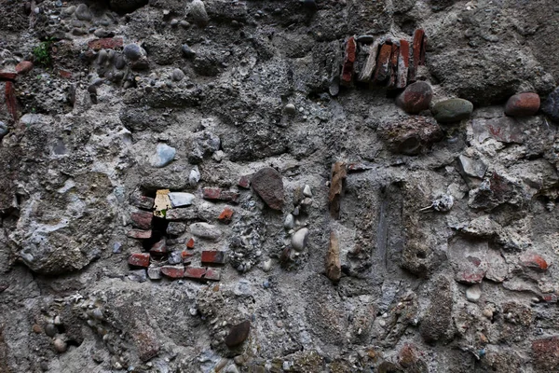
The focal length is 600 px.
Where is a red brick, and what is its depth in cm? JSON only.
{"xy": [348, 62], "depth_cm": 230.7}
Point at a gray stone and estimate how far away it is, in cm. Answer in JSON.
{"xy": [452, 110], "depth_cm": 219.0}
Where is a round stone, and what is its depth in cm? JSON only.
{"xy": [415, 97], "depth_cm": 223.3}
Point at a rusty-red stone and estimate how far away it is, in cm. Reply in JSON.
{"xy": [416, 53], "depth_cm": 227.6}
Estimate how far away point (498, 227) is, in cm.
211.7
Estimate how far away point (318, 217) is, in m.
2.33
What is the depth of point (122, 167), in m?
2.37
